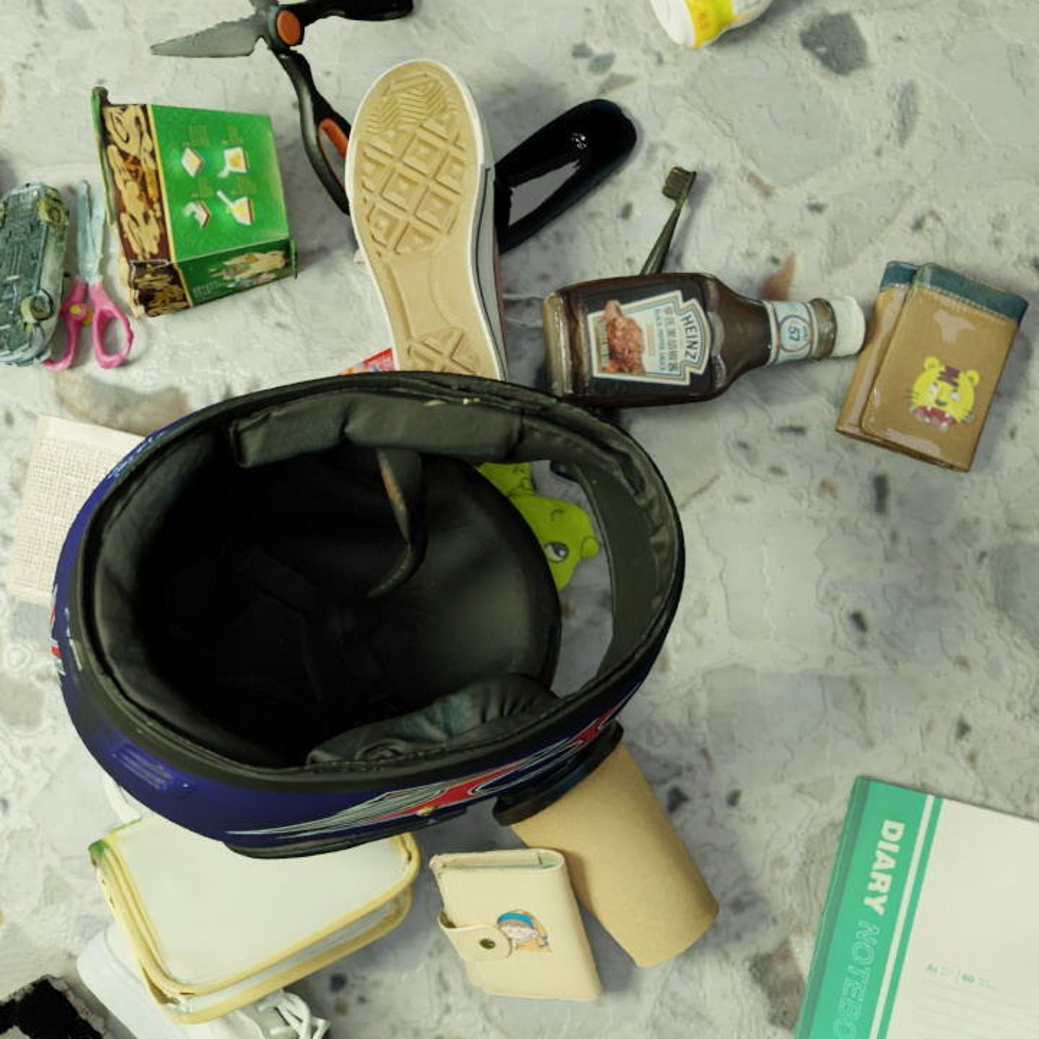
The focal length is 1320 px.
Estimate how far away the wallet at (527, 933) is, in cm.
77.4
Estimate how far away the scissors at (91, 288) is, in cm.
85.9
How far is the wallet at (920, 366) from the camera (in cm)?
82.3
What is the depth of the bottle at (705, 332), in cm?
80.7
